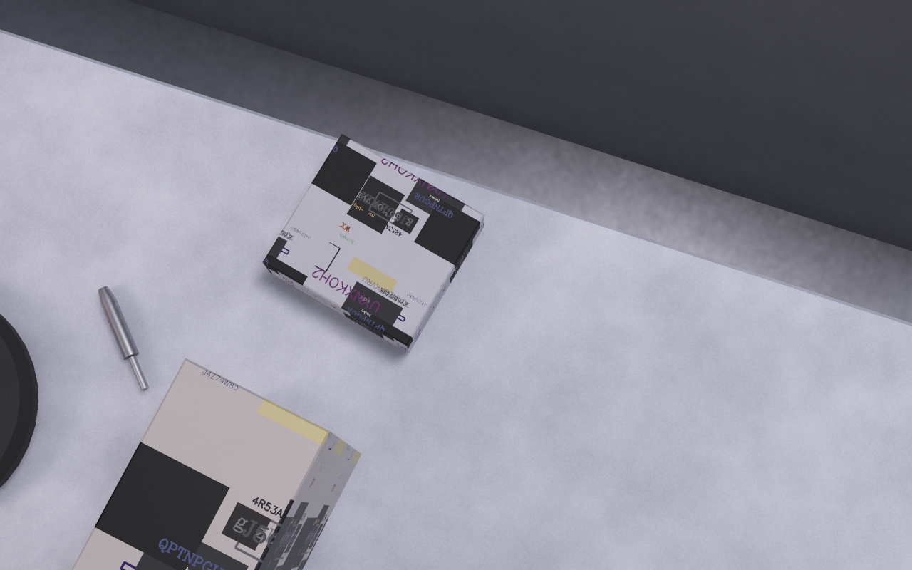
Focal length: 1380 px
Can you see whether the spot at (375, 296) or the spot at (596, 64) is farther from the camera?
The spot at (596, 64).

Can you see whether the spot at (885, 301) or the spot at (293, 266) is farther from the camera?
The spot at (885, 301).

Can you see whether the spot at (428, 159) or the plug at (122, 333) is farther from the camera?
The spot at (428, 159).

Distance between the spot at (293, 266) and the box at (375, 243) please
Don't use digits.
Four centimetres.

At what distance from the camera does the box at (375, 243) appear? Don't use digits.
Sixty-five centimetres.

